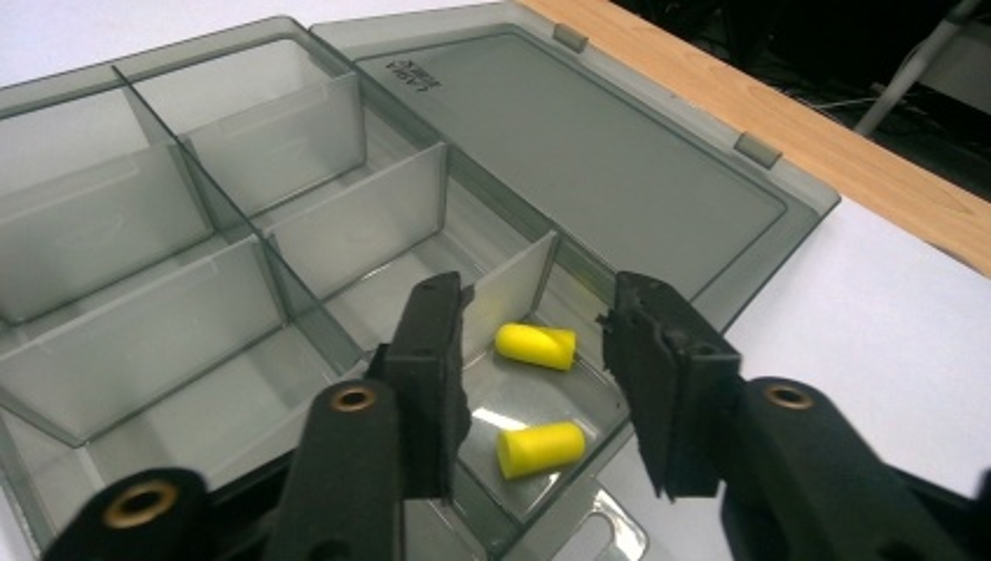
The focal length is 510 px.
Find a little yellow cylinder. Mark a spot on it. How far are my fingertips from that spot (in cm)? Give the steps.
Where the fingertips would meet: pixel (534, 310), depth ~ 11.2 cm
Little yellow cylinder: pixel (538, 449), depth ~ 13.2 cm
Forward = object depth - fingertip depth = 13.2 - 11.2 = 2.0 cm
Right of the fingertips ~ 0.3 cm
Down from the fingertips ~ 3.7 cm
Distance = sqrt(forward**2 + right**2 + down**2) = sqrt(2.0**2 + 0.3**2 + 3.7**2) = 4.2 cm
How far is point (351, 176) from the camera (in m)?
0.207
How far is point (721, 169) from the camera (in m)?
0.229
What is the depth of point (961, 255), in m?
0.250
